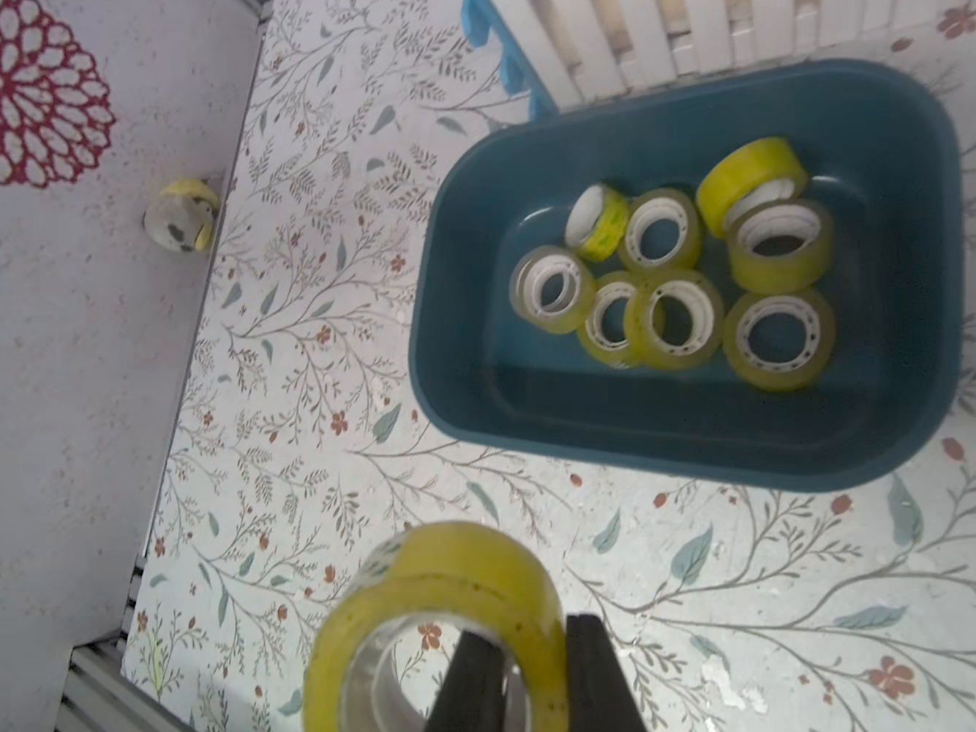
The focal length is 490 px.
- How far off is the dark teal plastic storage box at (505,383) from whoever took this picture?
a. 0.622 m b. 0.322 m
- b
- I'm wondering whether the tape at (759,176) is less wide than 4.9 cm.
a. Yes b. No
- a
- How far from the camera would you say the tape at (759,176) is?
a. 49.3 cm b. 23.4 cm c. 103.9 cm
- b
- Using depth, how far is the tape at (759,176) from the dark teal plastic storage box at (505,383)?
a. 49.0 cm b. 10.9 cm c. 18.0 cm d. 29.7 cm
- c
